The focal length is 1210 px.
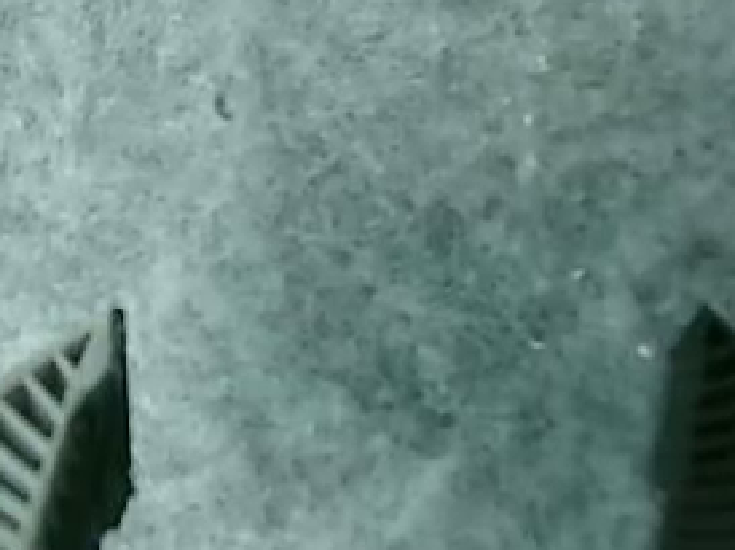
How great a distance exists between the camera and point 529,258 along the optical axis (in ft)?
0.48

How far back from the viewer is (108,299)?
161 mm

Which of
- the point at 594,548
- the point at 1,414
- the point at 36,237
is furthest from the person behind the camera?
the point at 36,237

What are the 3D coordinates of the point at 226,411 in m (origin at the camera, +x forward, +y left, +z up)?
(0.155, 0.018, -0.017)

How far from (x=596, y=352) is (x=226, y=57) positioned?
60 mm

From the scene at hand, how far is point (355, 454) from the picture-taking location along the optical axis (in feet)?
0.49

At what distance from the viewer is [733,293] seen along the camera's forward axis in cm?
14.0

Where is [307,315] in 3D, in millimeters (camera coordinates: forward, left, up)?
(153, 8, -5)

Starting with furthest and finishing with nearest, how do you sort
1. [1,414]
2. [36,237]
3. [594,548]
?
1. [36,237]
2. [594,548]
3. [1,414]

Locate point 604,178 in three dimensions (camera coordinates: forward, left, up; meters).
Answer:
(0.144, -0.028, 0.011)

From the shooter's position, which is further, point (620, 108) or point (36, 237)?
point (36, 237)

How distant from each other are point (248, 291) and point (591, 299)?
4.2cm

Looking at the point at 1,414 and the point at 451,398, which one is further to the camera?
the point at 451,398

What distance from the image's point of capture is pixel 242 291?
15.5 cm

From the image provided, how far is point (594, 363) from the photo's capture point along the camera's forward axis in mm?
144

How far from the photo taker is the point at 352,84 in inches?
6.02

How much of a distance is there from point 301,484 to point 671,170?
5.8 centimetres

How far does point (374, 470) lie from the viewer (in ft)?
0.49

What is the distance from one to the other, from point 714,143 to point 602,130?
0.041 feet

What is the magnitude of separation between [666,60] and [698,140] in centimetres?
1.0

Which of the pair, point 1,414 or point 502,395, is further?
point 502,395

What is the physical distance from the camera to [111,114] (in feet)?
0.53

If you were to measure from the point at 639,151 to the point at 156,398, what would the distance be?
0.222ft
